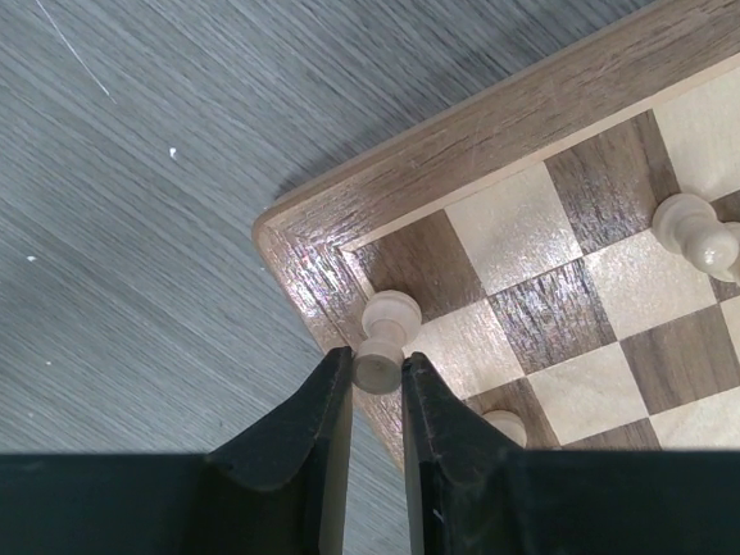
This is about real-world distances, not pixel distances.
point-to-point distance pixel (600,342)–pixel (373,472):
111mm
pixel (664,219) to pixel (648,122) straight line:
26mm
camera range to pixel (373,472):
229mm
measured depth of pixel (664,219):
145mm
